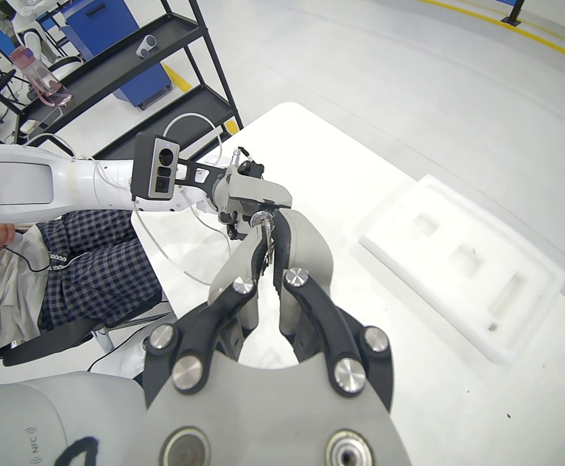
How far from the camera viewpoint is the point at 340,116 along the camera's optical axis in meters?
1.42

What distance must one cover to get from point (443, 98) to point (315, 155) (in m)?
1.43

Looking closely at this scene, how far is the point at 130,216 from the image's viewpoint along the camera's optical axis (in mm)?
658

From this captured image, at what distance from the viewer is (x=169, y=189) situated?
0.775ft

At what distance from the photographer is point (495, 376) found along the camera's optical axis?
1.095ft

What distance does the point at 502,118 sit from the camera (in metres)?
1.20

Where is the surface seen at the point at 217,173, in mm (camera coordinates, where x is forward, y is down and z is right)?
(295, -84, -92)

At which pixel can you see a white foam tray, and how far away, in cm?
(463, 266), 38.0 cm

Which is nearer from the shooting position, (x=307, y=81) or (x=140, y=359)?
(x=140, y=359)

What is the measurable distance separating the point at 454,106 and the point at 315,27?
1604 mm

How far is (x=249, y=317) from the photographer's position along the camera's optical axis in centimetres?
8.7

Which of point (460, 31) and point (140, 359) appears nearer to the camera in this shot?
point (140, 359)

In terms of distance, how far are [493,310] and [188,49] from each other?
149.7 centimetres

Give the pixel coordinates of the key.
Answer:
[268, 235]

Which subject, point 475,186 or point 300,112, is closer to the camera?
point 300,112

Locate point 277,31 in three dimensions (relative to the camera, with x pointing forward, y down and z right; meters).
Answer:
(2.058, -2.091, -0.054)

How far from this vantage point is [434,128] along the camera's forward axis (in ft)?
4.12

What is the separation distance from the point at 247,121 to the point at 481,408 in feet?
5.77

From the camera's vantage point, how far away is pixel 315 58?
5.712 ft
